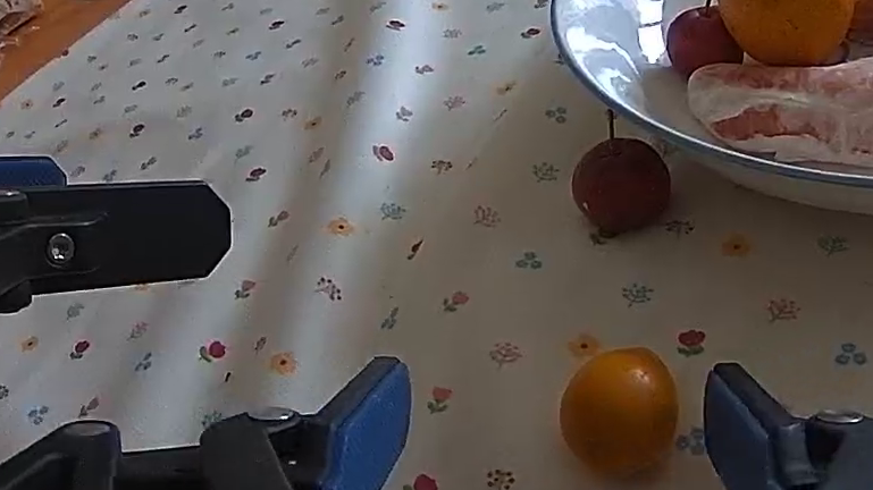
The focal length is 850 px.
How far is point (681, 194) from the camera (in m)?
0.234
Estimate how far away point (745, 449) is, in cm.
9.9
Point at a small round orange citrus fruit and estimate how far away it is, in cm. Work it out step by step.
Location: (621, 408)
Edge pixels: (619, 349), (619, 475)
Span in the image = 475 - 349 = 126 px
Real span ≈ 2.6 cm
Distance = focal length × real span / span in the image = 850 × 2.6 / 126 = 17.5 cm
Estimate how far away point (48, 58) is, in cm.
44.0
